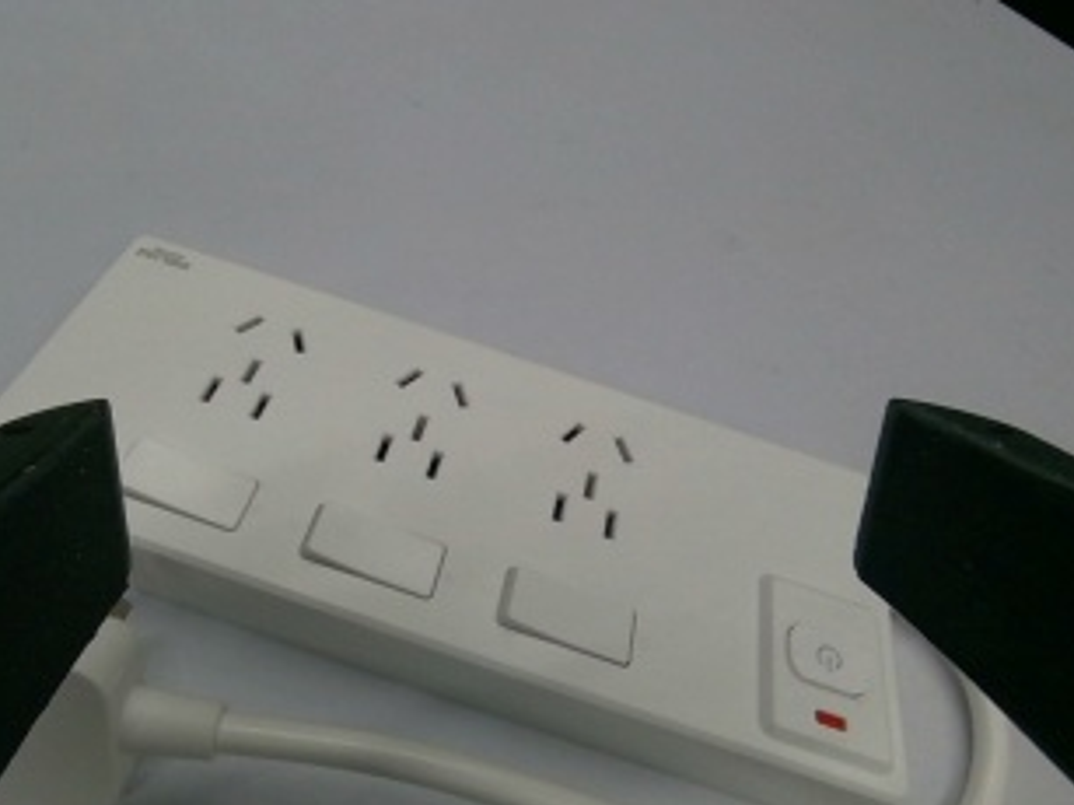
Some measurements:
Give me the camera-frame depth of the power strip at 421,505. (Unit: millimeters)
175 millimeters.
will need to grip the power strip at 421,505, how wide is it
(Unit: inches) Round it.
3 inches.
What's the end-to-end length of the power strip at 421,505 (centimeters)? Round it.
21 centimeters.
